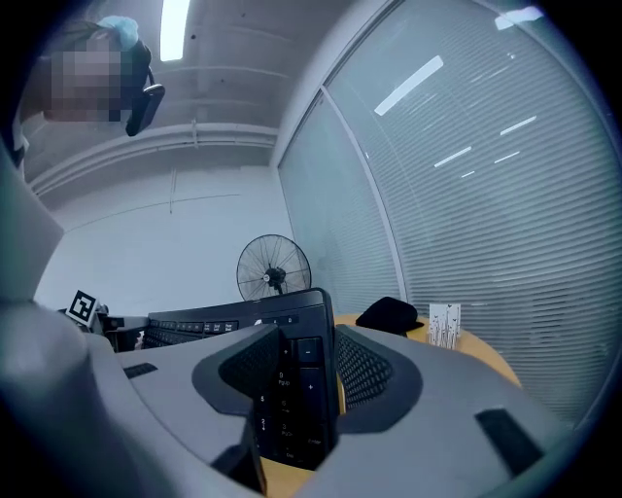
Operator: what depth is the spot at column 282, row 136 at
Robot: 1.44 m.
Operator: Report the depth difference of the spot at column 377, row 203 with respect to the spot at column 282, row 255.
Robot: -0.58 m.
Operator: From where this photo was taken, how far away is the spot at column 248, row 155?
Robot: 1.78 m.
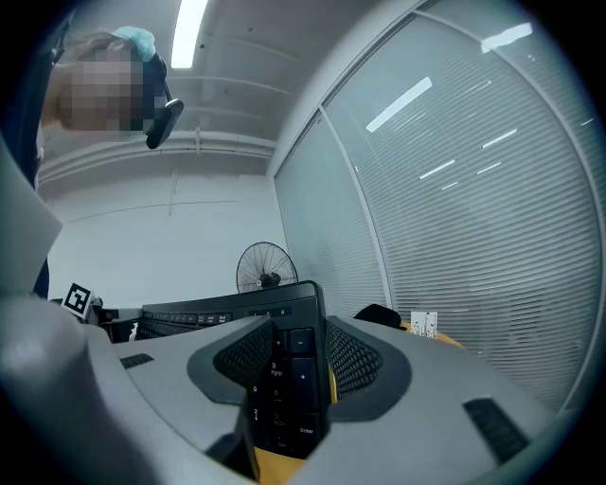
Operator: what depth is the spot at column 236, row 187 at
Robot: 1.75 m.
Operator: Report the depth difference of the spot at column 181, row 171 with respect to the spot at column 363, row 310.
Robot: 0.74 m.
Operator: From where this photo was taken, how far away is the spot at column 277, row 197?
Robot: 1.76 m.
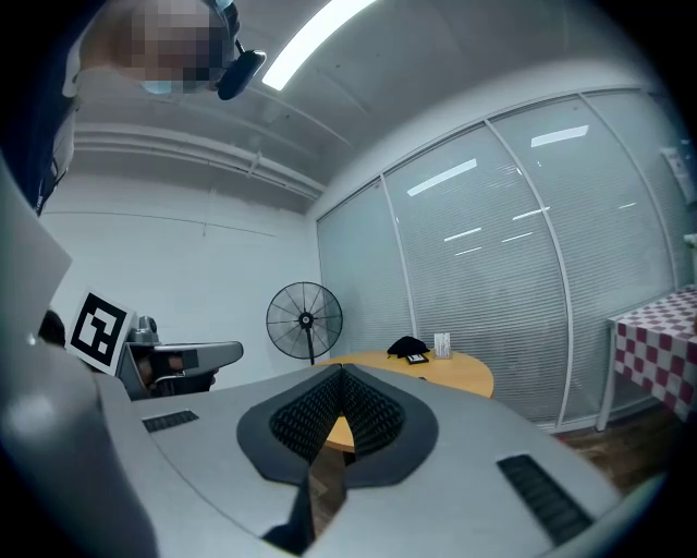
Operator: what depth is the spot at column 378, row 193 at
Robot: 1.52 m.
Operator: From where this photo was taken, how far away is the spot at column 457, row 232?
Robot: 1.03 m.
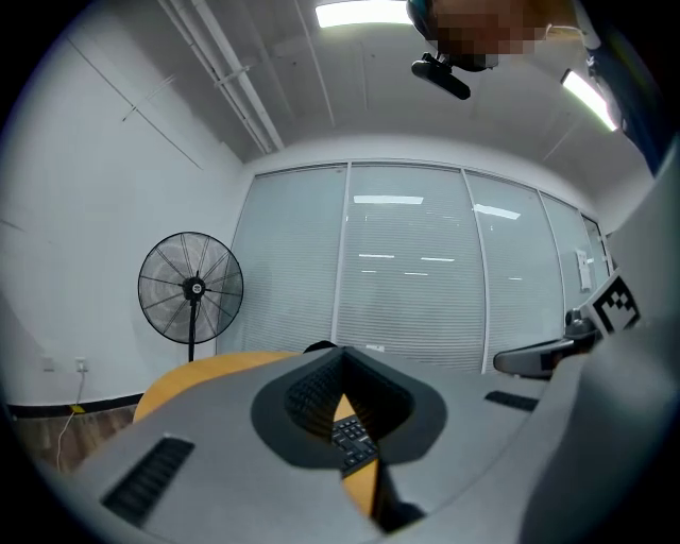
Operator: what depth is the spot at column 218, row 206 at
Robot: 1.27 m.
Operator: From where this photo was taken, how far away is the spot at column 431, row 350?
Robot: 0.91 m.
